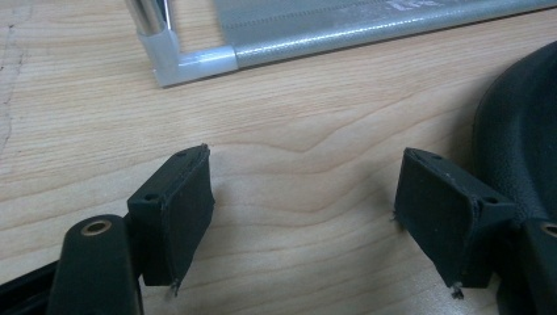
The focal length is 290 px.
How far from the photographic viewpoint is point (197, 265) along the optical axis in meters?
0.10

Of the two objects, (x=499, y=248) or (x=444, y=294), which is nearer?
(x=499, y=248)

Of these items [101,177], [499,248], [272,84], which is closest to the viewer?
[499,248]

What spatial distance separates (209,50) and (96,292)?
107mm

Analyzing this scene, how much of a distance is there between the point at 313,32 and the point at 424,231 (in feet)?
0.35

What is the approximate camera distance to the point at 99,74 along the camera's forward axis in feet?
0.44

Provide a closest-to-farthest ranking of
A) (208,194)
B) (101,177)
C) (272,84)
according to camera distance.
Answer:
(208,194) → (101,177) → (272,84)

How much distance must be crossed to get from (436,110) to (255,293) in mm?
106

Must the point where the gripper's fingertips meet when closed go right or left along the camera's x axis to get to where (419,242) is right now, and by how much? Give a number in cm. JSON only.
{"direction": "right", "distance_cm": 3.1}

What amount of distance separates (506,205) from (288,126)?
0.258 feet

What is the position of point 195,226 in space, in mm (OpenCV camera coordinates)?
(-23, 19, 78)

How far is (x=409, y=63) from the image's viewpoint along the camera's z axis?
0.453 ft

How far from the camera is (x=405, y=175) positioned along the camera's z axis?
0.09m

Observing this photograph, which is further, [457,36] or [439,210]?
[457,36]

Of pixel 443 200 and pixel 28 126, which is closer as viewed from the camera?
pixel 443 200

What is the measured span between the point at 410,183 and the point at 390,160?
31 millimetres

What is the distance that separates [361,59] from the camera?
139 millimetres

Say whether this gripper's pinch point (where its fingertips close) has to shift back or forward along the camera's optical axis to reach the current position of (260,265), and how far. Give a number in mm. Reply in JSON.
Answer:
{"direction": "back", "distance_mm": 18}

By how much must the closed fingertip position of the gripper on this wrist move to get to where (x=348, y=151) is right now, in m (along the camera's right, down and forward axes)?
(0.019, -0.010, 0.002)

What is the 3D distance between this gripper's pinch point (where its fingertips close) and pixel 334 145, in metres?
0.02

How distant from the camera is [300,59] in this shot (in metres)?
0.14

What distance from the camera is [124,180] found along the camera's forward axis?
0.359 feet

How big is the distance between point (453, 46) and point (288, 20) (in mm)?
86

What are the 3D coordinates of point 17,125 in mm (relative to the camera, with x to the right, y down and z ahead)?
(-111, -14, 120)

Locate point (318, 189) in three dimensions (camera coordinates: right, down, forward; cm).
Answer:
(1.5, 1.2, 10.8)

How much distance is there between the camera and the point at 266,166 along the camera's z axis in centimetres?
11.2

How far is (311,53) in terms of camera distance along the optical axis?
0.462 feet
